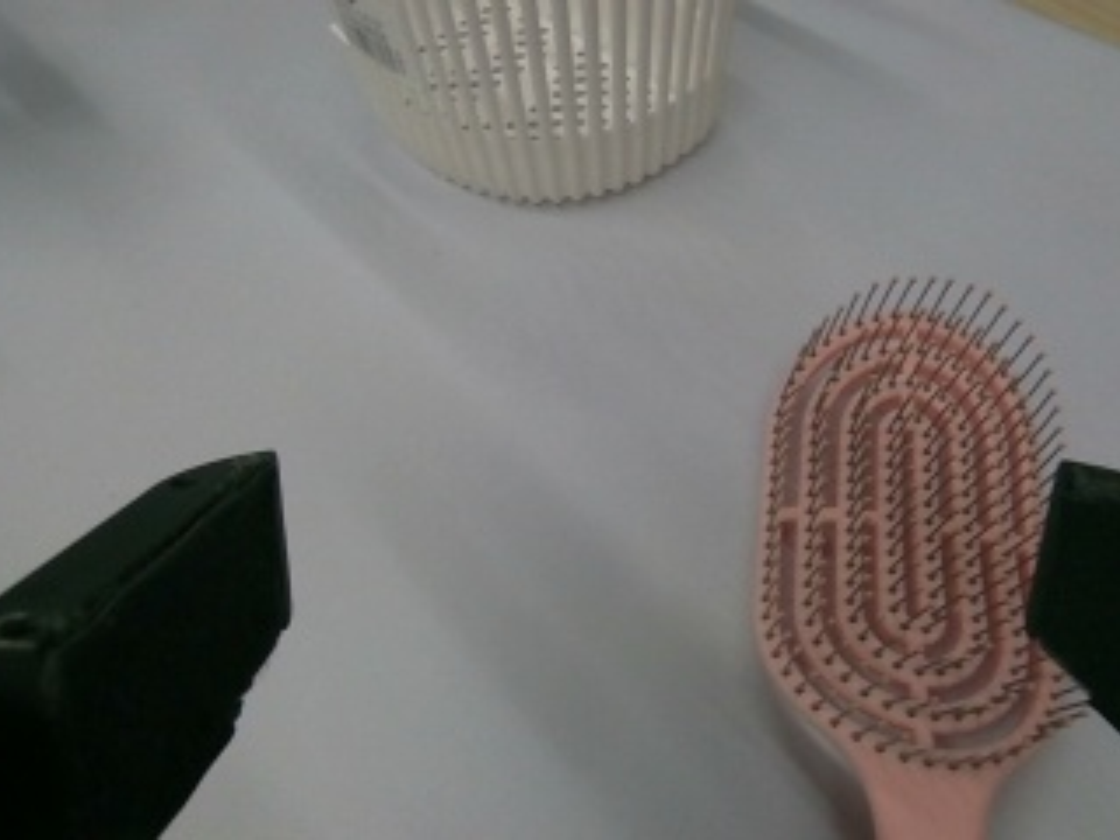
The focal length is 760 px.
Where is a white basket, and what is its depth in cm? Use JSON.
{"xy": [547, 96], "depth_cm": 22.5}
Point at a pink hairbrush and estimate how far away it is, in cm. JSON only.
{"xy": [911, 446], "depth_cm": 20.0}
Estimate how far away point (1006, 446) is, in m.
0.199
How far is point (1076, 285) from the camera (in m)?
0.233
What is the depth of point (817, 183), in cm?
26.2
